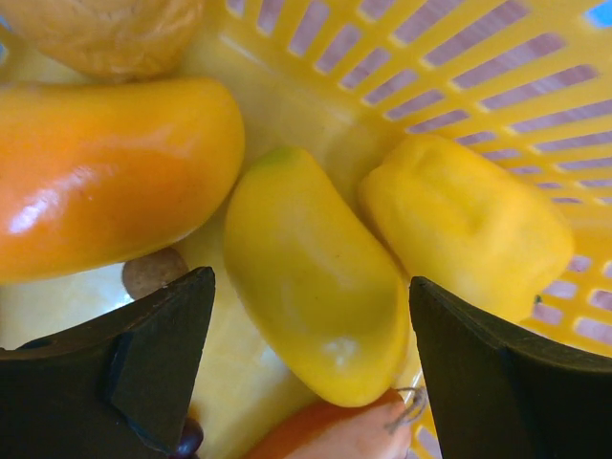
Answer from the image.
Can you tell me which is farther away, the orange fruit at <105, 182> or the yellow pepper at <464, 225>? the yellow pepper
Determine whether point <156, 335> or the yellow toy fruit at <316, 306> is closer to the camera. point <156, 335>
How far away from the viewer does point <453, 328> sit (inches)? 3.9 in
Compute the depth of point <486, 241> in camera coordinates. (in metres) 0.147 m
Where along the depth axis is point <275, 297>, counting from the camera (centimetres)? 14.8 cm
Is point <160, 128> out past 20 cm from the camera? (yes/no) no
